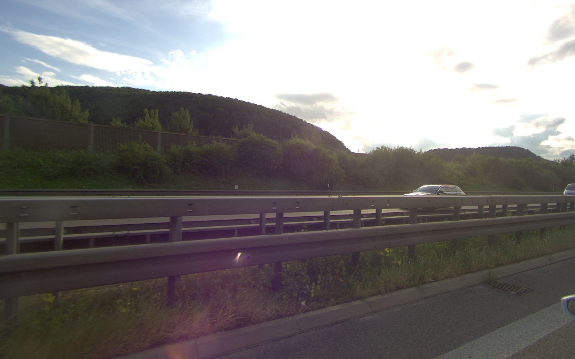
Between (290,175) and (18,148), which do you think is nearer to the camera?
(18,148)

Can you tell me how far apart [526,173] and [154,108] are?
63.1m

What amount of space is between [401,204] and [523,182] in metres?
66.6

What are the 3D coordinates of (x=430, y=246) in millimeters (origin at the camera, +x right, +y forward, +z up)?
(2735, 5746, -1210)

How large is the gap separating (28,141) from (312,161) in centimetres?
2287

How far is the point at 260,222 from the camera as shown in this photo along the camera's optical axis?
485 cm

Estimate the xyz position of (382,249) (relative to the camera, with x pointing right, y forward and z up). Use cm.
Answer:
(168, 533, -118)

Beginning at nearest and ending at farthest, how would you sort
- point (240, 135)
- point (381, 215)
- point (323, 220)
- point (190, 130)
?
point (323, 220), point (381, 215), point (190, 130), point (240, 135)

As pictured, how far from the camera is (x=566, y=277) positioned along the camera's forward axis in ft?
16.1

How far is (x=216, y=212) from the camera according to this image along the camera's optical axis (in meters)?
3.26

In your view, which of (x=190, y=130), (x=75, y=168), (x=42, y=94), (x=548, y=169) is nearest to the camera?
(x=75, y=168)

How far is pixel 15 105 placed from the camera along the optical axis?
22226 mm

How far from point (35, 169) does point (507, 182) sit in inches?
2542

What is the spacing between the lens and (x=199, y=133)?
92.5ft

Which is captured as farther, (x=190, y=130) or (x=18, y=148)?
(x=190, y=130)

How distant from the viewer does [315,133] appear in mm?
40231

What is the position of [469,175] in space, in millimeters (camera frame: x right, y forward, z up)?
(29790, 48754, 920)

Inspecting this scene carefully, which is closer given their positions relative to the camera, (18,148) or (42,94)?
(18,148)

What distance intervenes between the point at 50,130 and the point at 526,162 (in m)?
74.0

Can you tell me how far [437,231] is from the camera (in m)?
5.01

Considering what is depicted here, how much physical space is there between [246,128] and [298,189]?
42.8ft

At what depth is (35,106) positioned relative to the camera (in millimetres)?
23092

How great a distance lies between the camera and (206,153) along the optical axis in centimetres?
2529
